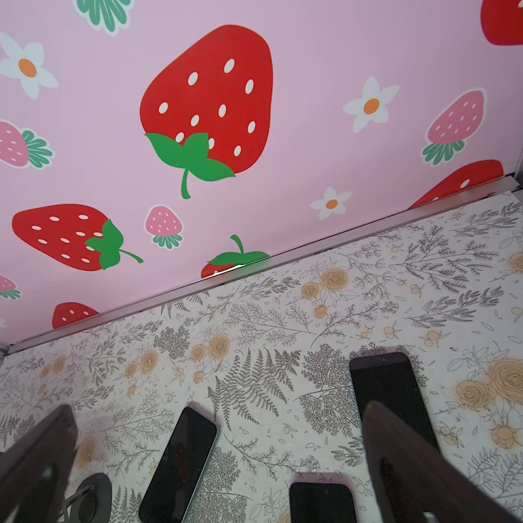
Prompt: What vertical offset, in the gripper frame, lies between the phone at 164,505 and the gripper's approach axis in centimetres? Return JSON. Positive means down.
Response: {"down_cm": 37.7}

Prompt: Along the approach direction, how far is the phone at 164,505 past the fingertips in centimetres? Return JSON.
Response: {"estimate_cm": 15.4}

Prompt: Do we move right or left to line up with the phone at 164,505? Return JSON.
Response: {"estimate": "left"}

